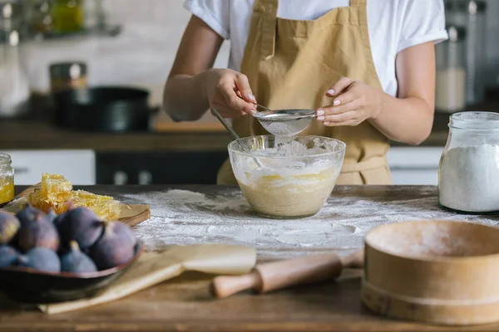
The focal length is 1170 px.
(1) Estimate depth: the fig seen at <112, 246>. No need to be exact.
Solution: 5 ft, roughly.
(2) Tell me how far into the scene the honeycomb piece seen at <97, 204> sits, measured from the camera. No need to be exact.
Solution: Looks like 6 ft.
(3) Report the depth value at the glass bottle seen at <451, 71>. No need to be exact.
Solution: Estimated at 11 ft.
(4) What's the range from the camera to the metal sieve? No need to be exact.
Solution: Approximately 7 ft.
